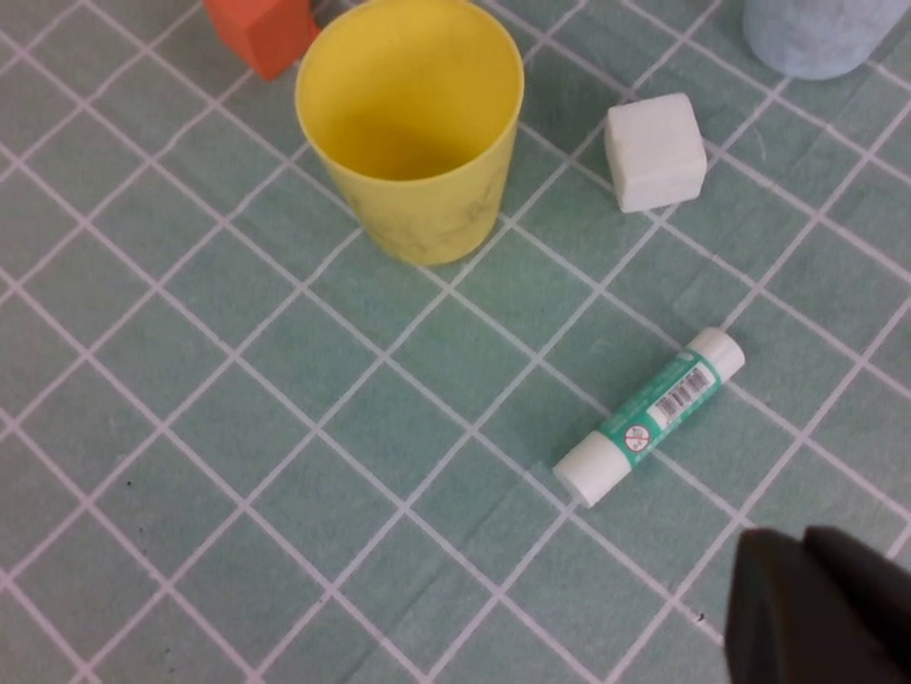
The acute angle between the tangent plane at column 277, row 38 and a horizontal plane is 88 degrees.
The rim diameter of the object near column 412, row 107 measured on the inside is 73 millimeters.
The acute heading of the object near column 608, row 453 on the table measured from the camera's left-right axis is 42 degrees.
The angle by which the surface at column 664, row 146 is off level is 3 degrees.
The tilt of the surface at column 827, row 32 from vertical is 8 degrees.
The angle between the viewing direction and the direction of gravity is 21 degrees.
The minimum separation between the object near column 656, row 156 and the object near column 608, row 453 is 61 millimeters.
